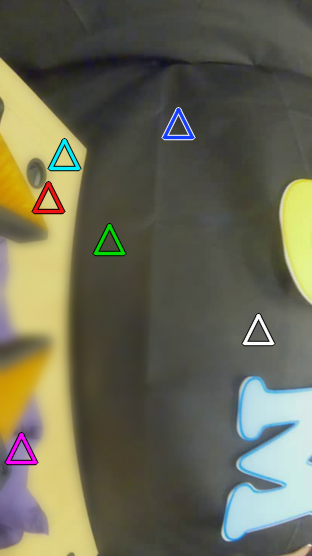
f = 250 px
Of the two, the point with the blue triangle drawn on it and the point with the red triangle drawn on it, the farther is the point with the blue triangle drawn on it.
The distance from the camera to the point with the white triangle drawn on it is 0.421 m.
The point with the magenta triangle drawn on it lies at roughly 0.275 m from the camera.
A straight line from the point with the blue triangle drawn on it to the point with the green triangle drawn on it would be 0.387 m long.
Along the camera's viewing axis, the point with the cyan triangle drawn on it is 0.468 m out.
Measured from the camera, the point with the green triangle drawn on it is 0.538 m away.
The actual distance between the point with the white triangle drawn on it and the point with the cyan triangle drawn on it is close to 0.593 m.
